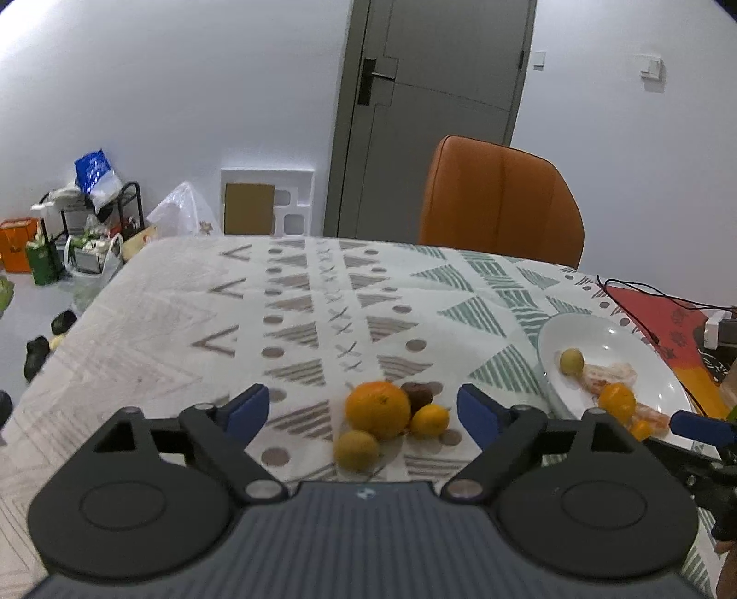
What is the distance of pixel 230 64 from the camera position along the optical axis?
117.8cm

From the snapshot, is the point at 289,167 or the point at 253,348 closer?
the point at 253,348

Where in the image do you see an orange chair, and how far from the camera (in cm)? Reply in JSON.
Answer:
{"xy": [500, 203], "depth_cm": 75.6}

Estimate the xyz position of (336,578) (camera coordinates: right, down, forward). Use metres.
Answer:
(-0.004, 0.039, 0.038)

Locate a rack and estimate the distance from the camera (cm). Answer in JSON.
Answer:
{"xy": [88, 221], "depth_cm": 128.1}

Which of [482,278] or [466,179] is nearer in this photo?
[482,278]

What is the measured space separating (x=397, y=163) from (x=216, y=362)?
1.531m

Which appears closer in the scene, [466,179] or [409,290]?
[409,290]

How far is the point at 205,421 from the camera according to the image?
85 mm

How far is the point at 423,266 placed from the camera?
17.53 inches

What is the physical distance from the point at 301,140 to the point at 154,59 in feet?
2.927

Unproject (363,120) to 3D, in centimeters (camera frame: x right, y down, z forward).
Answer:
(-0.6, -87.0, 142.7)

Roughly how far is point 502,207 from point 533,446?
79.5 centimetres

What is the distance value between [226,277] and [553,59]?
1.658 metres

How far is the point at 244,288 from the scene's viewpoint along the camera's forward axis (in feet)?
1.146

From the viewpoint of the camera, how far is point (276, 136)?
4.661ft

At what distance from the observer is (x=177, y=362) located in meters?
0.249

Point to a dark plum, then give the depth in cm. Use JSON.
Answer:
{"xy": [418, 395], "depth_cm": 24.3}

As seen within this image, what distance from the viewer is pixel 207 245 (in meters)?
0.422

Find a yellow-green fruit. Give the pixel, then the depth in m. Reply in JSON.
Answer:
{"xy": [356, 449], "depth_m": 0.199}

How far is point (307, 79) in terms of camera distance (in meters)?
1.284
